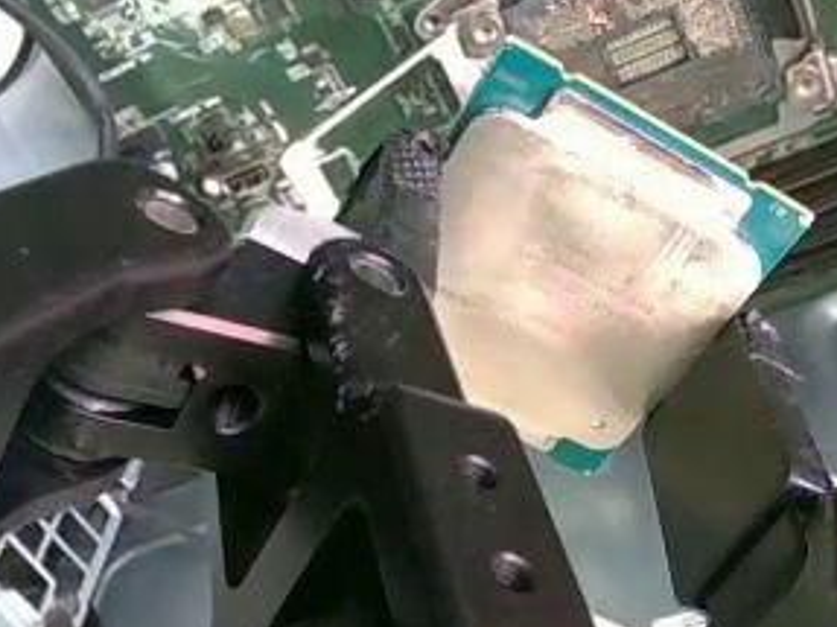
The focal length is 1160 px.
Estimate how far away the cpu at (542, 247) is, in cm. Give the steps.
Real span ≈ 4.1 cm
Edges: (438, 182), (700, 346)
Span in the image = √((700 − 438)² + (346 − 182)²) = 309 px
Distance from the camera = focal length × real span / span in the image = 1160 × 4.1 / 309 = 15.4 cm
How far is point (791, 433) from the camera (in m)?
0.134
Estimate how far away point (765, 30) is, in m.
0.292
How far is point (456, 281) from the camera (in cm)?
14.9
